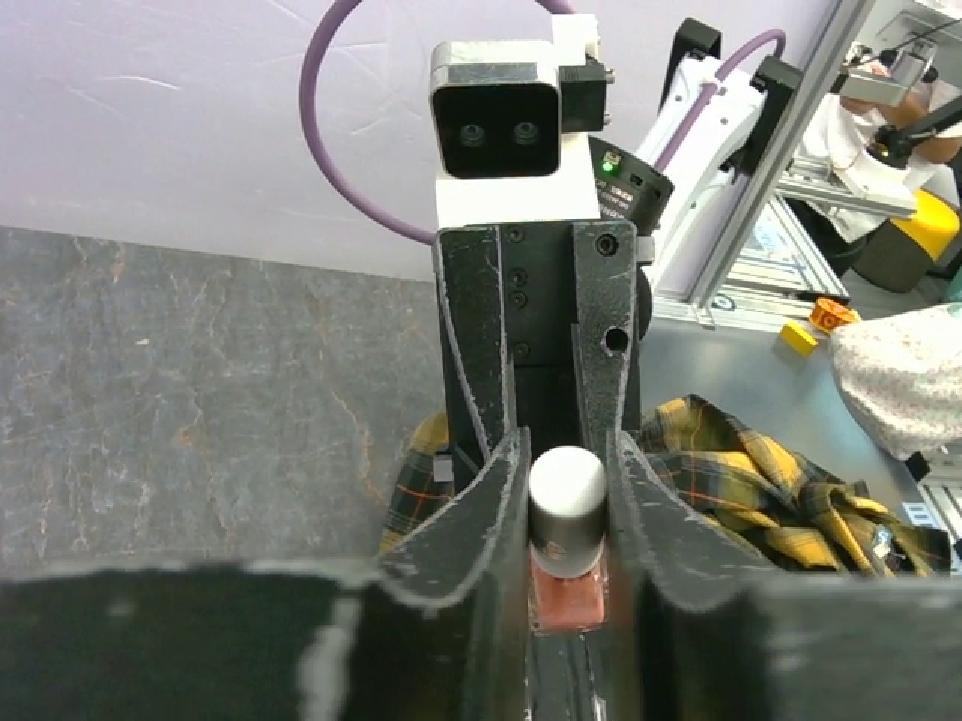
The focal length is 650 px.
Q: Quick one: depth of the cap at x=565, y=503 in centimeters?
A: The camera is 12.0 cm from the cap at x=565, y=503.
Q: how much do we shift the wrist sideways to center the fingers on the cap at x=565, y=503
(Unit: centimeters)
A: Around 0.1 cm left.
